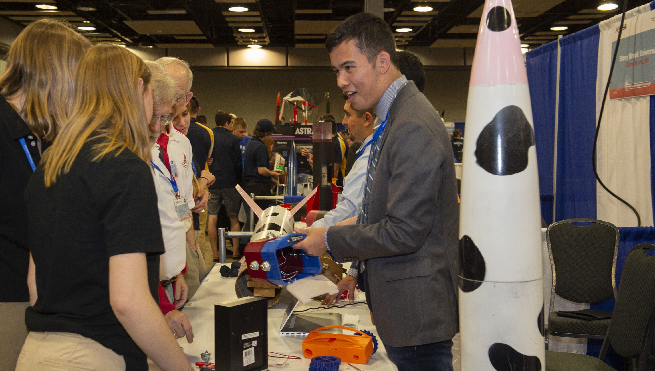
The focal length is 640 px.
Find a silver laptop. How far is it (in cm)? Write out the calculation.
Pixel: (307, 321)
Opposite edges: (282, 321), (341, 322)
Size in pixels = √((341 - 282)² + (322 - 321)²) = 59 px
Actual size ≈ 24.8 cm
Depth = focal length × actual size / size in pixels = 640 × 24.8 / 59 = 269.0 cm
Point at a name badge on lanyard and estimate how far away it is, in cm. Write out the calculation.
Pixel: (178, 197)
Opposite edges: (152, 161), (187, 218)
Size in pixels = √((187 - 152)² + (218 - 161)²) = 67 px
Actual size ≈ 29.5 cm
Depth = focal length × actual size / size in pixels = 640 × 29.5 / 67 = 281.8 cm
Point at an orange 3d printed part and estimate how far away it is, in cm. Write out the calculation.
Pixel: (339, 345)
Opposite edges: (302, 342), (373, 347)
Size in pixels = √((373 - 302)² + (347 - 342)²) = 71 px
Actual size ≈ 25.9 cm
Depth = focal length × actual size / size in pixels = 640 × 25.9 / 71 = 233.5 cm
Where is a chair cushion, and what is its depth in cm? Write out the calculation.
Pixel: (577, 325)
Opposite edges: (548, 322), (608, 326)
Size in pixels = √((608 - 548)² + (326 - 322)²) = 60 px
Actual size ≈ 33.5 cm
Depth = focal length × actual size / size in pixels = 640 × 33.5 / 60 = 357.3 cm
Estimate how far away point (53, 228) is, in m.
1.763
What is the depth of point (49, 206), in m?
1.778
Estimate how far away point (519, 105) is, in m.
1.763
